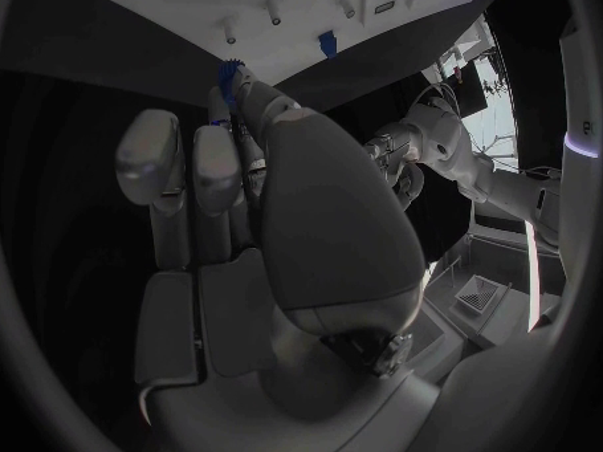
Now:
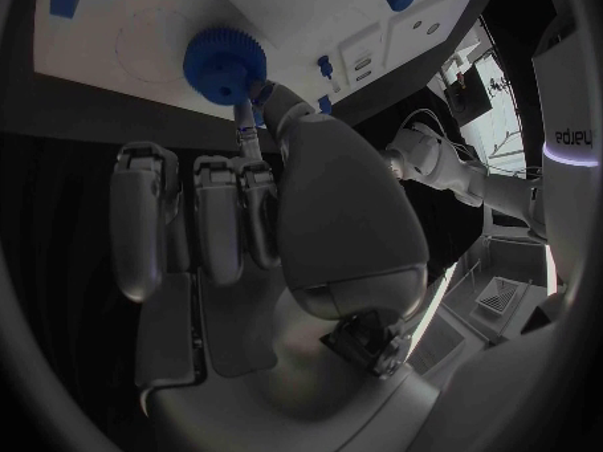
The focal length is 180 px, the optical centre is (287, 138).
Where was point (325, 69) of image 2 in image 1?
out of view
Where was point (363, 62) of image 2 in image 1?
out of view
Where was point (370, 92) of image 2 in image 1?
[380, 49]
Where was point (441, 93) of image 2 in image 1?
[437, 84]
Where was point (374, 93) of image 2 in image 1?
[383, 53]
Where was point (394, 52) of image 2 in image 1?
out of view
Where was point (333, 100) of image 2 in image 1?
[337, 44]
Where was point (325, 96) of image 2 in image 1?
[329, 30]
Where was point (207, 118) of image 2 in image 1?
[149, 27]
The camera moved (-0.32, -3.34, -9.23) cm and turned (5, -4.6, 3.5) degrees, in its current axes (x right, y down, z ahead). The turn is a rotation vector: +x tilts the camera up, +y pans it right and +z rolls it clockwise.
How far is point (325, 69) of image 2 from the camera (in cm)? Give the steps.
Match in image 1: out of view, so can't triangulate
Depth by eye ≈ 19.2 cm
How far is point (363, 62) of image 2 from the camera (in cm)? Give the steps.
Match in image 1: out of view, so can't triangulate
Depth by eye ≈ 22.1 cm
